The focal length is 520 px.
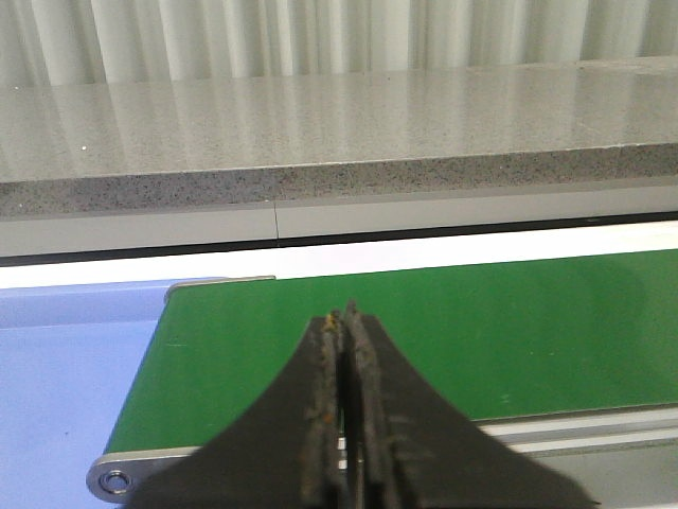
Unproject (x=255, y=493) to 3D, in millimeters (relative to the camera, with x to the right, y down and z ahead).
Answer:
(-9, 28, 57)

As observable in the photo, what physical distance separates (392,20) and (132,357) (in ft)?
2.785

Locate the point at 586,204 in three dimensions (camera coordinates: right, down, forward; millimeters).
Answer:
(284, -31, 602)

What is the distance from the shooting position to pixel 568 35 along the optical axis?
106.8 centimetres

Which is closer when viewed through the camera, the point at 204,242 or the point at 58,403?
the point at 58,403

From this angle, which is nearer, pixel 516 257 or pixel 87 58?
pixel 516 257

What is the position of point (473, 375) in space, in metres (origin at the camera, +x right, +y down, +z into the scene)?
(0.073, 0.080, 0.287)

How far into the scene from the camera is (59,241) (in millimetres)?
572

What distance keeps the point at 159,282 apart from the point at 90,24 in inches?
31.41

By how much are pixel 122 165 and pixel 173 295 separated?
10.06 inches

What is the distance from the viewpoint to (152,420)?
10.55 inches

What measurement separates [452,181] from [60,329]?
40.5 cm

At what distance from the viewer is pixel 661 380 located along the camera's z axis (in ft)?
0.907

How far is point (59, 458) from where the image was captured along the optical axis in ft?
1.084

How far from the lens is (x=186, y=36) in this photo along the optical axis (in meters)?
1.032

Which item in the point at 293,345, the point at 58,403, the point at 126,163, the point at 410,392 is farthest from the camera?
the point at 126,163

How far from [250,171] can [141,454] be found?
13.42 inches

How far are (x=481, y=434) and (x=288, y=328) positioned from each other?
0.269 m

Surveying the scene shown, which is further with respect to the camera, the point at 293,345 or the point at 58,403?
the point at 58,403

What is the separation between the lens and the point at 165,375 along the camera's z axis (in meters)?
0.299

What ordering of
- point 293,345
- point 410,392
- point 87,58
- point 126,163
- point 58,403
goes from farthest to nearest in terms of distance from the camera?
point 87,58
point 126,163
point 58,403
point 293,345
point 410,392

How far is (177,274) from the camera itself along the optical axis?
21.30 inches

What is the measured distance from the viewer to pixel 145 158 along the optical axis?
0.584 metres
